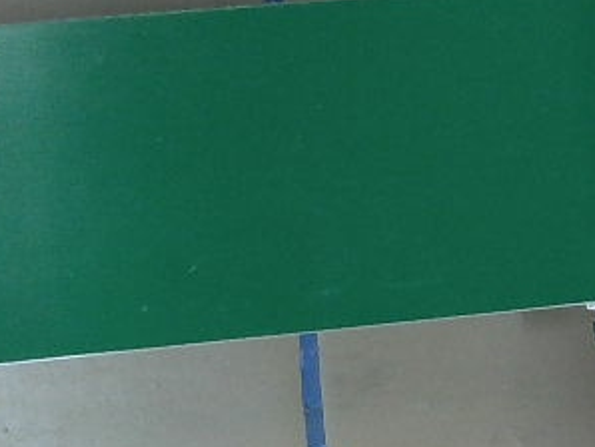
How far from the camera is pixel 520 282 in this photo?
419 millimetres

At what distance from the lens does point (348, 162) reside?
1.367 feet

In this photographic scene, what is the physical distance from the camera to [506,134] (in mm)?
418

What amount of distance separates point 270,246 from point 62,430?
0.166 meters

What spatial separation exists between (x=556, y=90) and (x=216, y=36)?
15.5cm

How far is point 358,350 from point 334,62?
0.528 ft

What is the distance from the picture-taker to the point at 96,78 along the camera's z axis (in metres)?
0.414

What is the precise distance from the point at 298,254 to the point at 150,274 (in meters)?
0.066

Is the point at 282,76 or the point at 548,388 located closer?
the point at 282,76

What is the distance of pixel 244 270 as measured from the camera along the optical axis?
16.41 inches

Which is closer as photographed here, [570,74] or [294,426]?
[570,74]

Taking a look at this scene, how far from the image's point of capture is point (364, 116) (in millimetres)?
416

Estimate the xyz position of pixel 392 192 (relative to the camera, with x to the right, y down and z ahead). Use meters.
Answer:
(0.043, -0.014, 0.418)

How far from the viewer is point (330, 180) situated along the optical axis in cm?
41.7

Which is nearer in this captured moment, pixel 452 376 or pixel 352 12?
pixel 352 12

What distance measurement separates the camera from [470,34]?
0.415m

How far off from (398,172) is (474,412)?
6.16 inches

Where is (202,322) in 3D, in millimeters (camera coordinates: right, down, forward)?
(-42, 44, 417)

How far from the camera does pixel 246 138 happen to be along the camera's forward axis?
416mm

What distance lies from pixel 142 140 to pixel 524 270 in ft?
0.595

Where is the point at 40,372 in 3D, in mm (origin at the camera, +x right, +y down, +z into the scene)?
(-133, 78, 491)
